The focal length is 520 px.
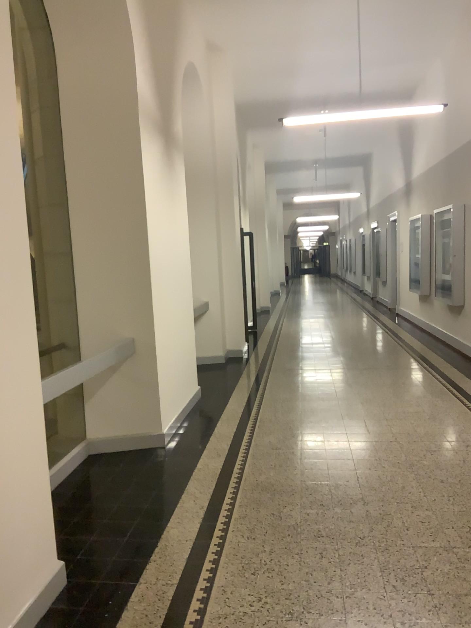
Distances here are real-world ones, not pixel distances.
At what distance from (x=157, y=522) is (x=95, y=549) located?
0.41 meters

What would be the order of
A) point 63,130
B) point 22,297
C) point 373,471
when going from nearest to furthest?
point 22,297 → point 373,471 → point 63,130

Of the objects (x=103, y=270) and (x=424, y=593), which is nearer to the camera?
(x=424, y=593)

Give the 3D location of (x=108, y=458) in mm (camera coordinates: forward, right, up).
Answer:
(4188, -1011, -1212)

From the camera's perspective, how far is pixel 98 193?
4281mm

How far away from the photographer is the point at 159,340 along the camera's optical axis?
4703mm

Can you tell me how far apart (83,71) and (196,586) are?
376 cm

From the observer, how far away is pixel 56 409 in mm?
4254

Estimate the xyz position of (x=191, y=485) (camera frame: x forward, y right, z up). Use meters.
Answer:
(3.68, -0.30, -1.26)

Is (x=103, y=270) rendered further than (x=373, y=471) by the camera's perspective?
Yes

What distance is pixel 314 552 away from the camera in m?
2.78

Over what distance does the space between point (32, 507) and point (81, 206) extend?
2.58 metres

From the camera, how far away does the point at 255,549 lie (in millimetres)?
2830

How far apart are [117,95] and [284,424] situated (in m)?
3.18

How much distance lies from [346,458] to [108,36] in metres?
3.77

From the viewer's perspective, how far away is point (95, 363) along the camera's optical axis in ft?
11.9

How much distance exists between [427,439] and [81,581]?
114 inches

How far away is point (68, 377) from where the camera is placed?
3404 mm

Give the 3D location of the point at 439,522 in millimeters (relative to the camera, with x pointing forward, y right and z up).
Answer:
(3025, 1182, -1244)

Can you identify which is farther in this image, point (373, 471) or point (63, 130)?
point (63, 130)

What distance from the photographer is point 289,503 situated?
131 inches

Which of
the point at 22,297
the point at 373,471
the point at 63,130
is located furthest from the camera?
the point at 63,130

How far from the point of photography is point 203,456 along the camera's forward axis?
13.8ft
